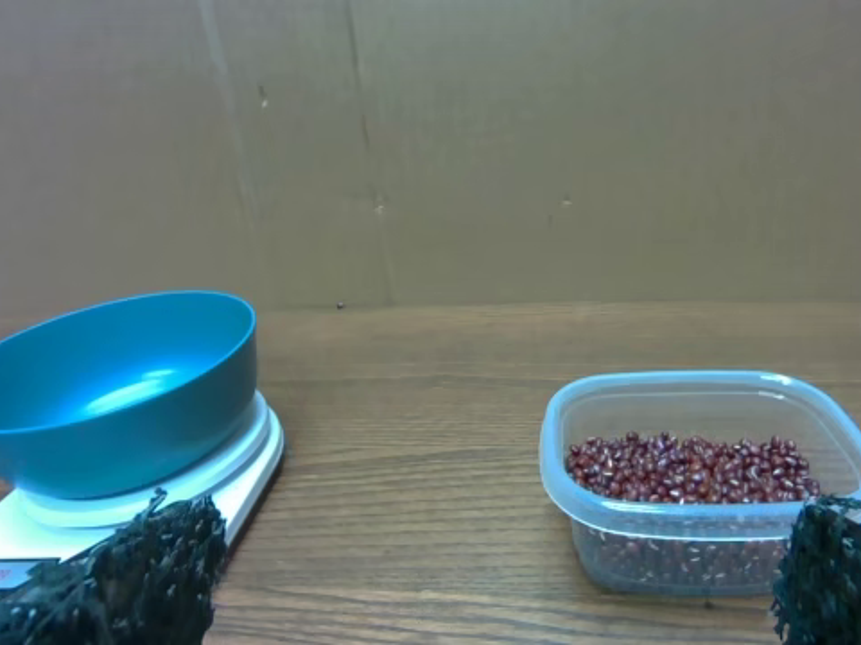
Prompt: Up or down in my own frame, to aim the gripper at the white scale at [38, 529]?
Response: down

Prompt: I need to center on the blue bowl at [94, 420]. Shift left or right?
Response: left

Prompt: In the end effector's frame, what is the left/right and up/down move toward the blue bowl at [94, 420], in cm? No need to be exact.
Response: left: 21 / down: 9

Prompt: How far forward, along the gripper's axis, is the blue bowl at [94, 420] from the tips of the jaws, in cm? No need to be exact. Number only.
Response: 17

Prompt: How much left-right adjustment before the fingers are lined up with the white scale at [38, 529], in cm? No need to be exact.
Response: left: 27

